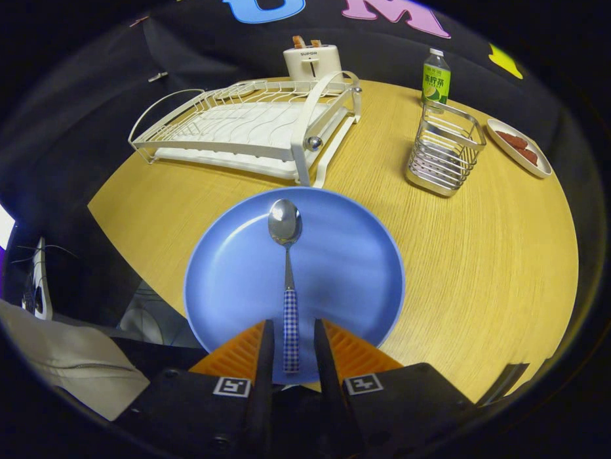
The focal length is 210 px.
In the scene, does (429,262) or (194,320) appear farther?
(429,262)

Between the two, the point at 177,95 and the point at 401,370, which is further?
the point at 177,95

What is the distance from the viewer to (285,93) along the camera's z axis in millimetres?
461

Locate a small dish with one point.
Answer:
(517, 146)

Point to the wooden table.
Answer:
[484,268]

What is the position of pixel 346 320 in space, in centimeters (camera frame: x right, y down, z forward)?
(3.7, 8.9, 16.9)

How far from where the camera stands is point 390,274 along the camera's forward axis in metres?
0.174

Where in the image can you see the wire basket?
(446, 150)

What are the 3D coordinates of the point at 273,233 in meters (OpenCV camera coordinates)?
(-0.032, 0.004, 0.212)

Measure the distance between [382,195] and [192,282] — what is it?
0.235 m

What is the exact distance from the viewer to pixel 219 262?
0.678ft

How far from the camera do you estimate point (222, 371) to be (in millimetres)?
72

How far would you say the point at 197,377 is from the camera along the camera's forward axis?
2.23 inches

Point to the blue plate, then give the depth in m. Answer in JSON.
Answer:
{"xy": [341, 268], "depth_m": 0.197}

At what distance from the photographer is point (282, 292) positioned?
0.190 m

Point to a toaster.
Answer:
(313,60)

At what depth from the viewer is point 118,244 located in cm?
27.5

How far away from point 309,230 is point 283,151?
94 millimetres

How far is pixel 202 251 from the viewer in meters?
0.198

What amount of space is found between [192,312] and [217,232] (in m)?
0.096

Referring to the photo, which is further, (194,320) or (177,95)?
(177,95)

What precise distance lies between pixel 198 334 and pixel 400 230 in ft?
0.750

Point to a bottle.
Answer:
(436, 77)
